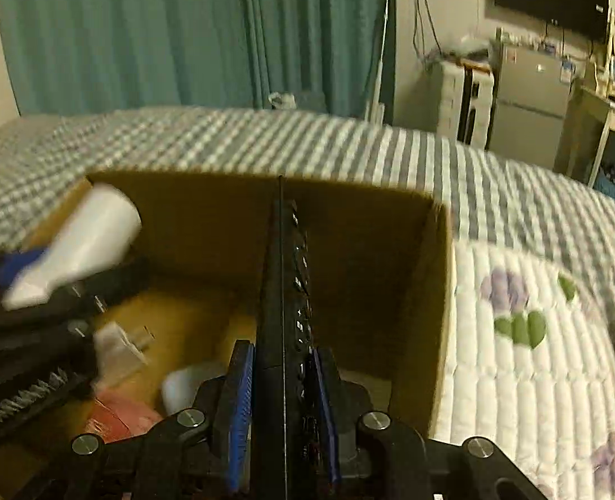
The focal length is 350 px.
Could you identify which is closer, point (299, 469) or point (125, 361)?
point (299, 469)

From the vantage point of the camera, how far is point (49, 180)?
1.244 feet

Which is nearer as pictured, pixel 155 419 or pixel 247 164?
pixel 155 419

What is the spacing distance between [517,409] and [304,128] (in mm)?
379

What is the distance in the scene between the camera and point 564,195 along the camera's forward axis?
12.99 inches

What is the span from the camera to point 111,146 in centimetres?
43.9

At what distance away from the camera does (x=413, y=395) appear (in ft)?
0.396

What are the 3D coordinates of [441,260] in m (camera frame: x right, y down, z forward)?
(0.054, 0.004, 0.133)

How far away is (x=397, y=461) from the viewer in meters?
0.062

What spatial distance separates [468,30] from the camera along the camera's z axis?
148.6 centimetres

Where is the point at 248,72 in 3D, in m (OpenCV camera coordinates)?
(-0.367, -1.152, 2.030)

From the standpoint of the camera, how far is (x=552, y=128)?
53.55 inches

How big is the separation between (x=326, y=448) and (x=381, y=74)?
2.131 metres

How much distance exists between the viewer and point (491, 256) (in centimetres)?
25.9

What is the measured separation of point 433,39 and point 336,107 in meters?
0.759

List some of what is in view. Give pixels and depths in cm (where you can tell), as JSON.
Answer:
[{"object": "white plastic bottle", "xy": [81, 245], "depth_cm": 12.9}, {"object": "red packet", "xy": [120, 417], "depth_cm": 17.5}, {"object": "black remote control", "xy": [284, 313], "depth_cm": 11.9}, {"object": "open cardboard box", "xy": [424, 290]}]

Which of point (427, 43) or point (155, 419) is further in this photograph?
point (427, 43)

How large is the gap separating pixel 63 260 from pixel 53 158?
445 mm
